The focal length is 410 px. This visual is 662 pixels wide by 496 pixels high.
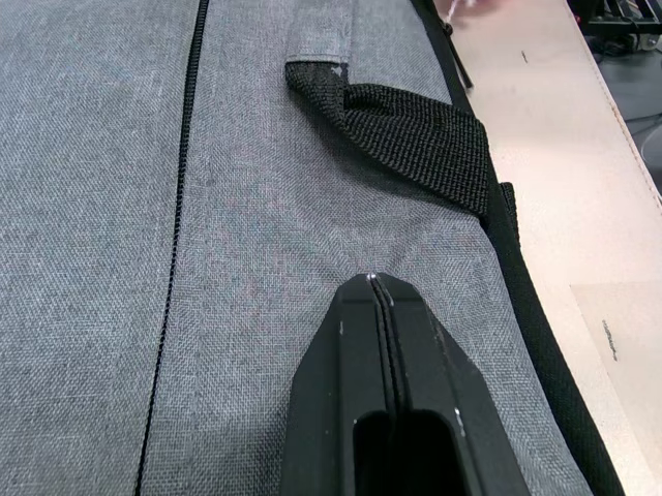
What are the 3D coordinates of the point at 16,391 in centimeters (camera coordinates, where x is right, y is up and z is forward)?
(-6.0, -2.8, 7.8)

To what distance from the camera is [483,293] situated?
0.100m

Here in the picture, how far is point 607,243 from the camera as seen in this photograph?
0.407ft

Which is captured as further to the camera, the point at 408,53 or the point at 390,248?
the point at 408,53

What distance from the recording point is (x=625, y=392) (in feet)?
0.314

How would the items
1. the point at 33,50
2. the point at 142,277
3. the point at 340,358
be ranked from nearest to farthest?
the point at 340,358, the point at 142,277, the point at 33,50

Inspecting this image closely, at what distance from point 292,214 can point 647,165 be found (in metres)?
0.127

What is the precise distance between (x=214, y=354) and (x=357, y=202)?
5.7cm

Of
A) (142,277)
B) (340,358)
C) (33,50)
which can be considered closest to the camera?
(340,358)

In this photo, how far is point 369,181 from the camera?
0.121m

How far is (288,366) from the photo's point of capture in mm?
88

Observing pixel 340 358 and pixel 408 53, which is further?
pixel 408 53

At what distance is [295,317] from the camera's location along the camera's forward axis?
9.5cm

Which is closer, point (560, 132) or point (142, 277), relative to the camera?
point (142, 277)

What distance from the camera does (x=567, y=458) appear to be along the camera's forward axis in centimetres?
8.5

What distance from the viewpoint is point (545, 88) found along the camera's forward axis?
0.169 metres

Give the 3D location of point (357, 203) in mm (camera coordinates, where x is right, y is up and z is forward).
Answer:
(8, 12, 117)

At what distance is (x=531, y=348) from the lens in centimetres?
10.0

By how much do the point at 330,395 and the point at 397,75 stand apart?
0.382 ft

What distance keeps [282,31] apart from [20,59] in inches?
3.32

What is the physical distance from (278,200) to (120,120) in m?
0.053

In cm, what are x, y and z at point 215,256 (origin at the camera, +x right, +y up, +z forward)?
(-2.8, -0.3, 10.0)

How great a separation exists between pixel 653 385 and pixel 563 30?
0.172 metres
